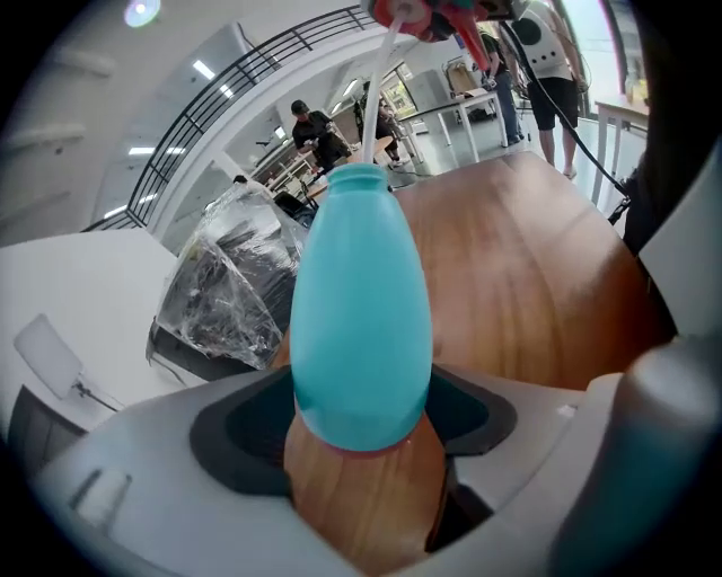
The scene depth at the bottle at pixel x=362, y=320 is 6 cm.
The straight-line distance between the bottle at pixel x=362, y=320 and pixel x=267, y=307 is 53 cm.
The camera's distance to pixel x=267, y=307 comes out to 50 cm.
